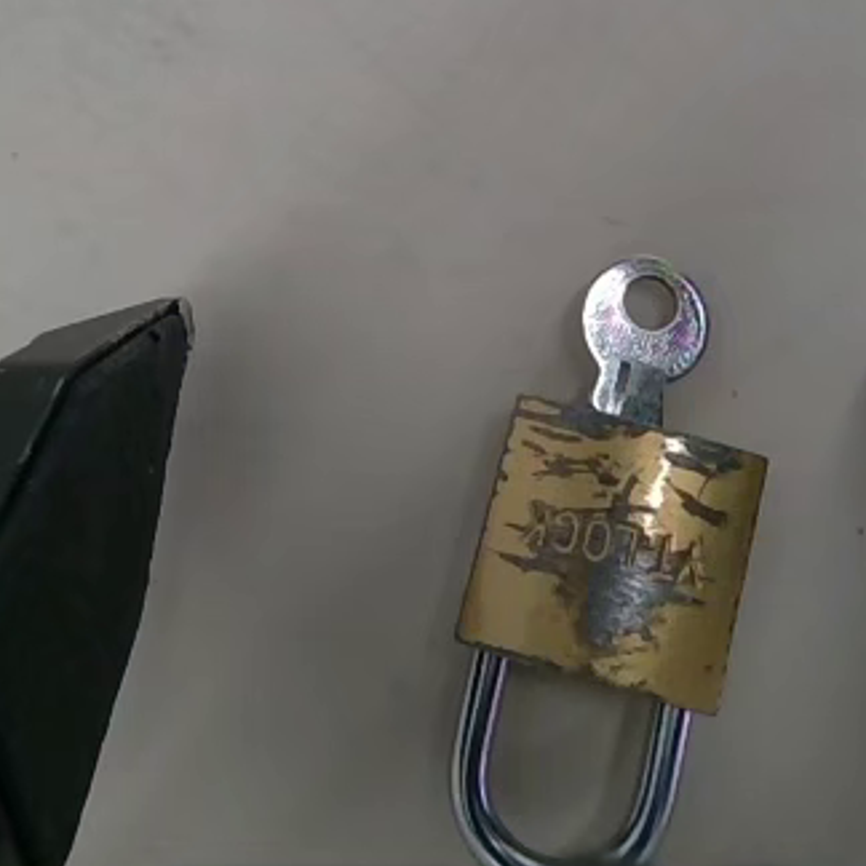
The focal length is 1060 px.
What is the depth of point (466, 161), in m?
0.107
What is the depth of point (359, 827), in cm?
9.2
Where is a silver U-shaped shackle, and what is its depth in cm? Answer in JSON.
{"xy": [640, 359], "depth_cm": 10.1}
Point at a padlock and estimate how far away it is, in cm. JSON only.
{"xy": [610, 559], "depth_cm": 9.2}
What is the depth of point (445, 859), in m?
0.091
